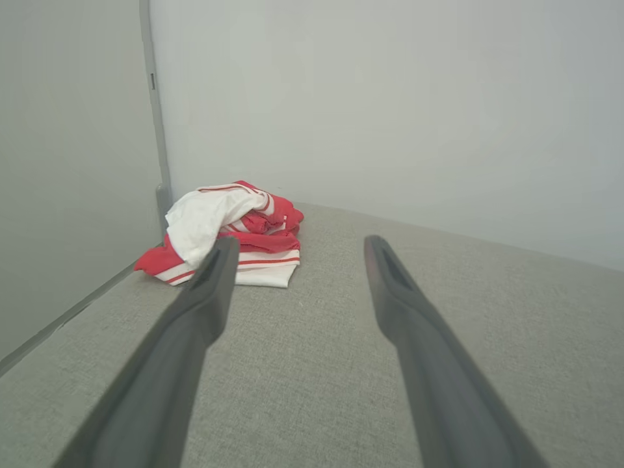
* **dist the surface at (437,16) to the surface at (340,373):** 58.2 centimeters
* **the surface at (340,373) range from camera:** 25.0 centimeters
* **camera depth of the surface at (134,65):** 69.6 centimeters
